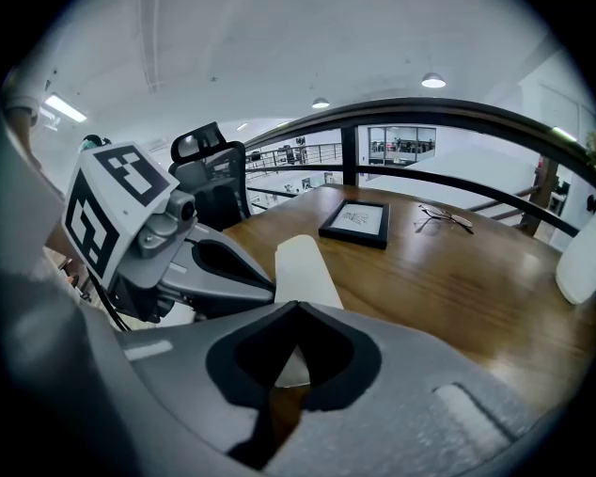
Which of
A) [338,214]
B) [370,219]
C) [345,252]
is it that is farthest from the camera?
[338,214]

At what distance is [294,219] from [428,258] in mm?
260

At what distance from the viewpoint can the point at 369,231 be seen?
0.215m

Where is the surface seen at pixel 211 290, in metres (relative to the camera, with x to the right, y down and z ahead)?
(-0.066, 0.040, 0.095)

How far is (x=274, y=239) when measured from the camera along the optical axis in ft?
0.862

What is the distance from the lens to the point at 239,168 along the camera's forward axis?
0.707 meters

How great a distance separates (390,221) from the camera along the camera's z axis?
0.811 feet

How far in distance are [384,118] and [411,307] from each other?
0.526 meters

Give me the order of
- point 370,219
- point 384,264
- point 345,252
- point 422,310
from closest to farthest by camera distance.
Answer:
point 422,310, point 384,264, point 345,252, point 370,219

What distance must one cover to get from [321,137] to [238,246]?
6.455 metres

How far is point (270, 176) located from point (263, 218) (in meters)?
5.143

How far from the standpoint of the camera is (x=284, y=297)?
0.445ft

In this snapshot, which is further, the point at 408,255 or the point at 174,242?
the point at 408,255

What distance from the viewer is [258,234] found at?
0.288 meters

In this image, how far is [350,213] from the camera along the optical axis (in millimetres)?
280

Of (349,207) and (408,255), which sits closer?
(408,255)

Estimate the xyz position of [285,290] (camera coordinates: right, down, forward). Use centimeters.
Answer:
(-1.3, 5.3, 14.0)

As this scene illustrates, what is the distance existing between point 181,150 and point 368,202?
0.993 m

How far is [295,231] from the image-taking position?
0.274 metres

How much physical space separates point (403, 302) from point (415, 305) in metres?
0.014

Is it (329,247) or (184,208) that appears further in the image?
(329,247)

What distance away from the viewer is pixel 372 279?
155mm

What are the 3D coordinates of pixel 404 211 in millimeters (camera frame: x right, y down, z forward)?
(241, -60, 271)
